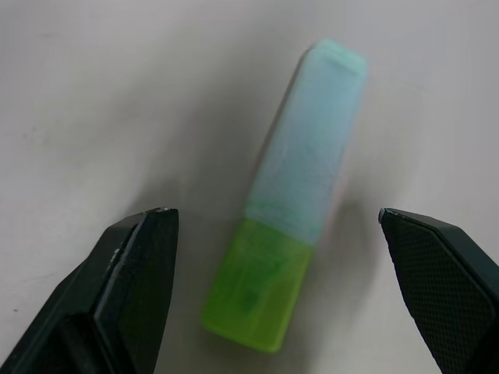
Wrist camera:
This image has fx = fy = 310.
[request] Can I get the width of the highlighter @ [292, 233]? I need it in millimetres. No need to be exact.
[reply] 27 millimeters.
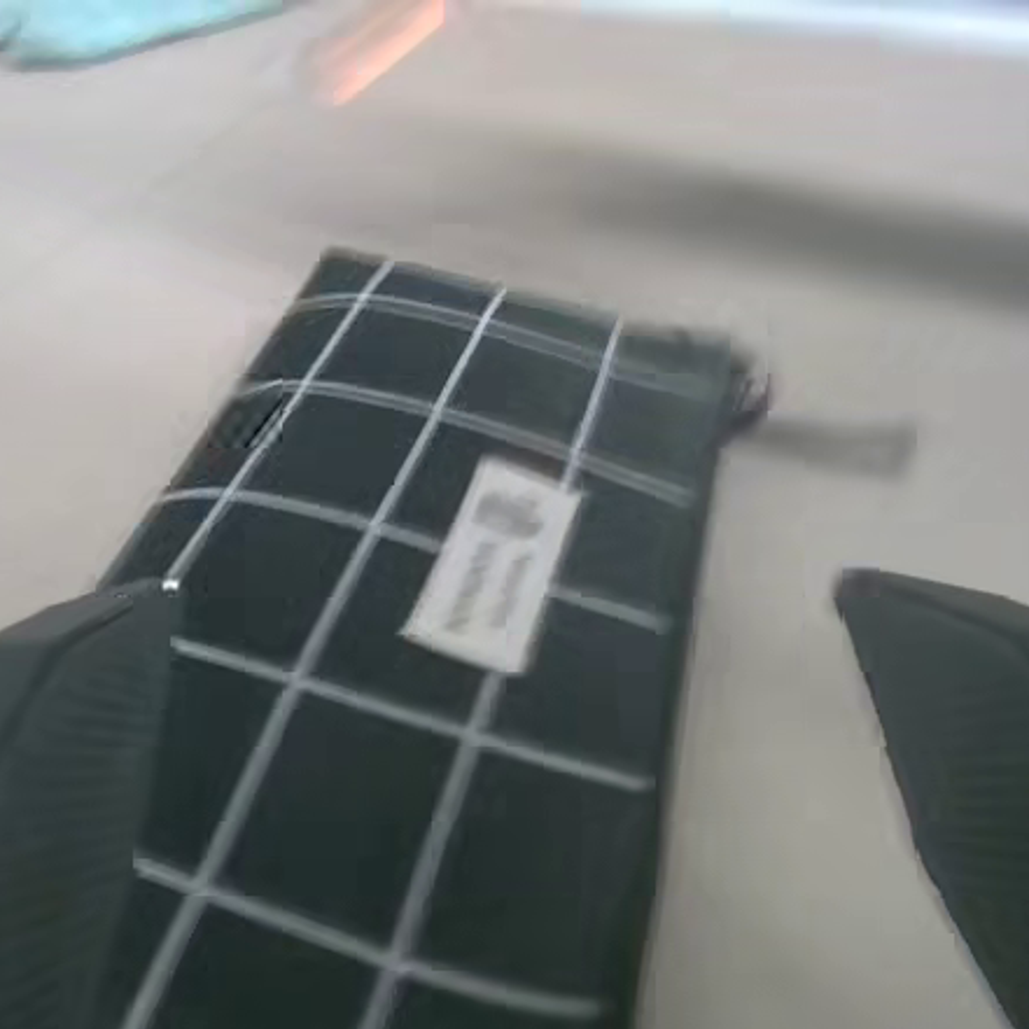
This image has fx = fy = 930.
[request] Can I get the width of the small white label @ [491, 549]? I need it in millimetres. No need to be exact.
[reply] 24 millimeters.
